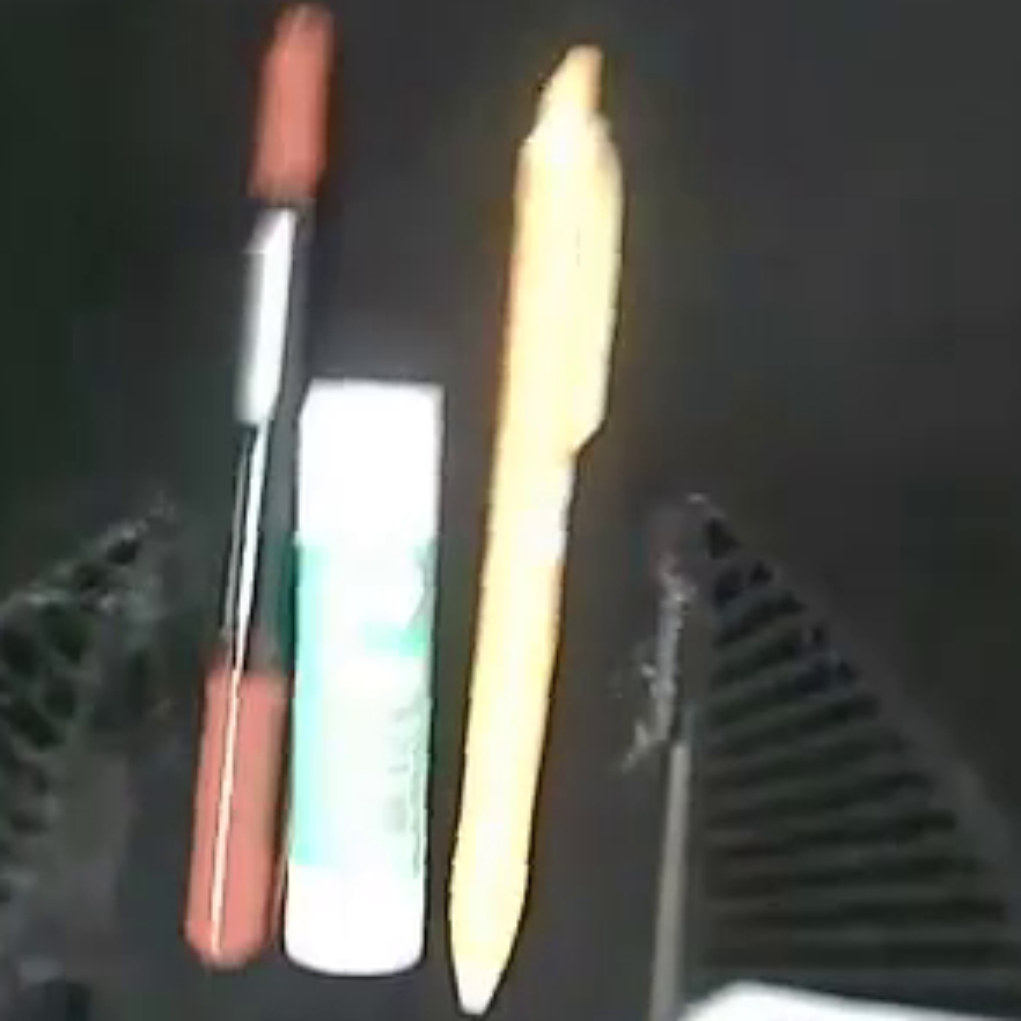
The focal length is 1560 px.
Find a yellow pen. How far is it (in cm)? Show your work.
Location: (526, 508)
Edge pixels: (496, 997), (584, 46)
Apparent size = √((584 − 496)² + (997 − 46)²) = 955 px
Real size ≈ 14.5 cm
Depth = focal length × real size / apparent size = 1560 × 14.5 / 955 = 23.7 cm
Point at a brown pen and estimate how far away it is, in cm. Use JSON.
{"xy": [258, 474], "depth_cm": 23.0}
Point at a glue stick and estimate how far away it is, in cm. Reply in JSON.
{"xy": [362, 682], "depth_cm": 22.3}
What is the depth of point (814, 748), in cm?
10.3
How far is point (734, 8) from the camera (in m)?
0.250
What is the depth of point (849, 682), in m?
0.110
